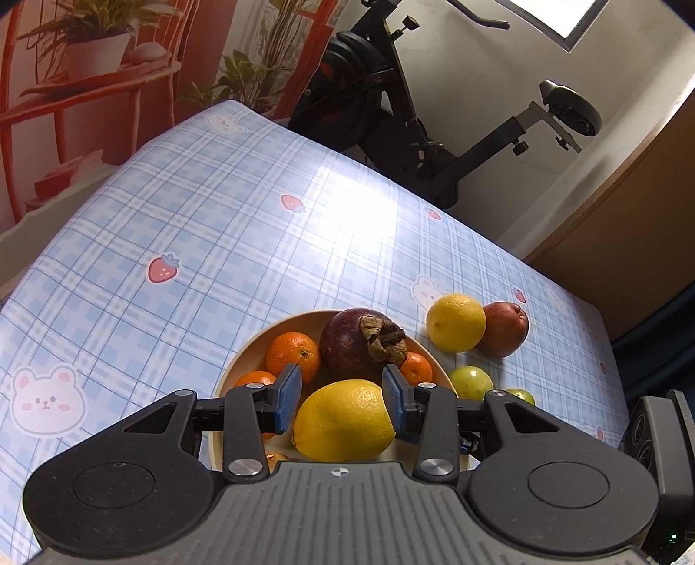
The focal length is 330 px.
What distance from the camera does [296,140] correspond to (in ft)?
1.393

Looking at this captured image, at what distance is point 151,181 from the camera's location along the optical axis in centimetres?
27.6

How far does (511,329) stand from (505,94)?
43.00 inches

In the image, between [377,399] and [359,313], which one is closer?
[377,399]

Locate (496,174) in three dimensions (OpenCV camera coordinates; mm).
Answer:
(629, -482, 1123)

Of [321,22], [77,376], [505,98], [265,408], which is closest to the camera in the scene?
[265,408]

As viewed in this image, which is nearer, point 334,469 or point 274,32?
point 334,469

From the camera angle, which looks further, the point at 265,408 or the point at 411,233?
the point at 411,233

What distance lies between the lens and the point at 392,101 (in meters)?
0.923

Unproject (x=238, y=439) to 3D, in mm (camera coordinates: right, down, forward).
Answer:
(-24, 35, 70)

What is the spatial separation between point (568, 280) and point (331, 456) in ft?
2.347

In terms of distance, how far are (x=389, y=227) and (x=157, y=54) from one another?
0.621m

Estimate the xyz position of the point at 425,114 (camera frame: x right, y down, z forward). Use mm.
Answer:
(348, -729, 1134)

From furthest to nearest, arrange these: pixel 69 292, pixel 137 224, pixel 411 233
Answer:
pixel 411 233, pixel 137 224, pixel 69 292

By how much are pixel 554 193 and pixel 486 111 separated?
0.408 meters

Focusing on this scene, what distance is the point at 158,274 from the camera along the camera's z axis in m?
0.230

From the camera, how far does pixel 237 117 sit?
40.5cm

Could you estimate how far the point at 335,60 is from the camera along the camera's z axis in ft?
2.978

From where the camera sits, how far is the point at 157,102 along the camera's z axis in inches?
22.28

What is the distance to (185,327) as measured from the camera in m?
0.218

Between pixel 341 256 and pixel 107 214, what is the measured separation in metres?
0.234

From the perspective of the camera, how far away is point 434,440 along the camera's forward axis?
0.069 meters

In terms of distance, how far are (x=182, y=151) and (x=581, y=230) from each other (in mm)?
738
